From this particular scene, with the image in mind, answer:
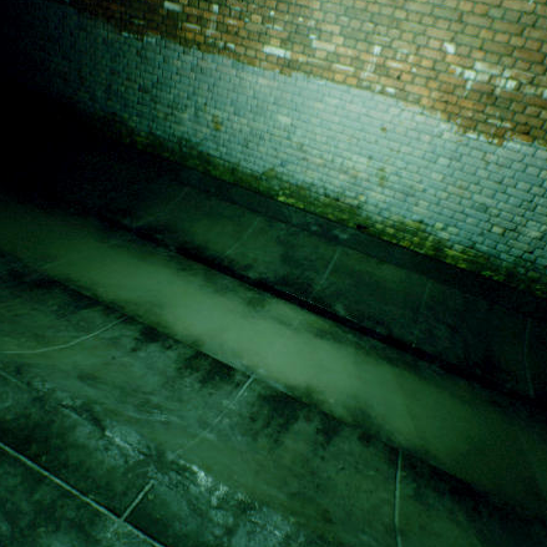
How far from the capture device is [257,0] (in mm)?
5207

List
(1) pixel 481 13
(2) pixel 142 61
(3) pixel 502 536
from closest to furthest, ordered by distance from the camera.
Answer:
(3) pixel 502 536 < (1) pixel 481 13 < (2) pixel 142 61

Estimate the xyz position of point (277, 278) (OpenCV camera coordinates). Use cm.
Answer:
(4, 8, 499)

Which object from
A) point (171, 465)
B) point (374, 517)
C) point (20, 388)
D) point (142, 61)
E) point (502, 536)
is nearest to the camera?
point (171, 465)

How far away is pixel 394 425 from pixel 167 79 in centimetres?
555

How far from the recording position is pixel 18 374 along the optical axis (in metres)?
2.16

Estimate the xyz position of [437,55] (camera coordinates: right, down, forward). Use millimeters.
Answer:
(1829, -2420, 4750)

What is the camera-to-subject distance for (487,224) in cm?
515

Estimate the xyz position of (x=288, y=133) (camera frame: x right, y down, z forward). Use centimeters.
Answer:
(19, -189, 565)

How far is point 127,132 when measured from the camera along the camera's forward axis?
654 cm

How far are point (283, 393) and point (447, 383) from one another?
202 cm

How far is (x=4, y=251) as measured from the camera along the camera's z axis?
13.5 feet

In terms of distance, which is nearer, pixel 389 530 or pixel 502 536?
pixel 389 530

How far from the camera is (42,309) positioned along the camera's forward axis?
3.21m

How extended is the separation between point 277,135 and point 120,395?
4.34m

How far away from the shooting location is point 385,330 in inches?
179

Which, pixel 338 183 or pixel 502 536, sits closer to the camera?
pixel 502 536

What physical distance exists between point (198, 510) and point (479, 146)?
491 centimetres

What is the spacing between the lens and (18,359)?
2304 mm

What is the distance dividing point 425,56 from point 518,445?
420cm

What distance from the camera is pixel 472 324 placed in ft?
16.4

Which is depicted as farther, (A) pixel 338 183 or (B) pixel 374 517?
(A) pixel 338 183

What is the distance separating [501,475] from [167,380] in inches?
109
